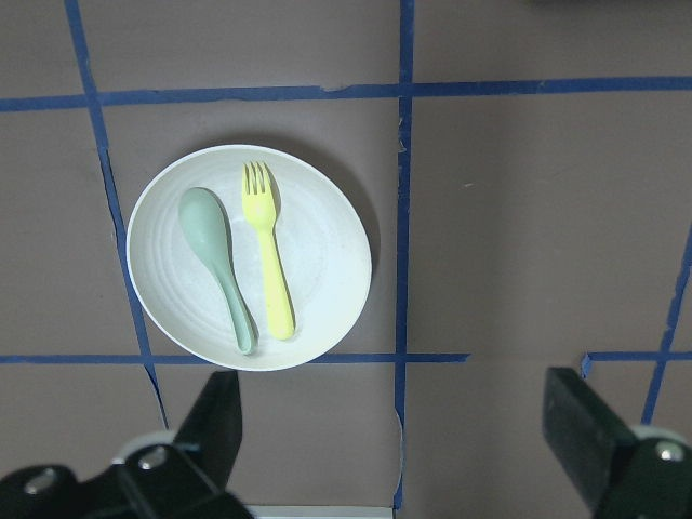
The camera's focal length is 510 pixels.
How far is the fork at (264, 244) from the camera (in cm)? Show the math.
True size ≈ 15.6 cm
Edge pixels: (251, 162), (280, 339)
Size in the image = √((280 − 251)² + (339 − 162)²) = 179 px
Depth = focal length × true size ÷ size in the image = 510 × 15.6 ÷ 179 = 44.4 cm
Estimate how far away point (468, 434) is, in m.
0.502
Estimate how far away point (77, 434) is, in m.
0.517
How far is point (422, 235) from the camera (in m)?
0.421
